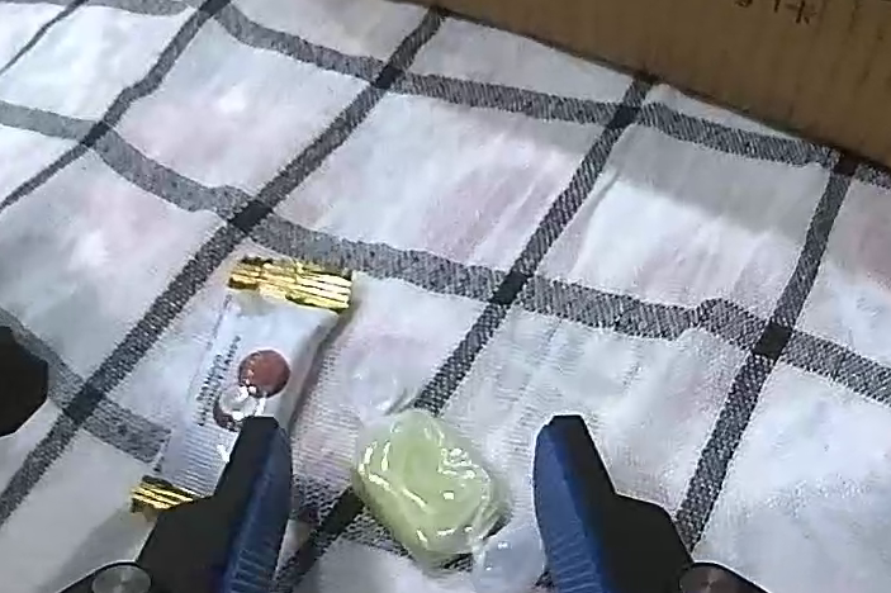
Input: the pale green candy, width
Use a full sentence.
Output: Side to side, the width of the pale green candy is about 19 mm.
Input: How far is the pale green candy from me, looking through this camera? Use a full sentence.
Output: From where the picture was taken, the pale green candy is about 126 mm away.
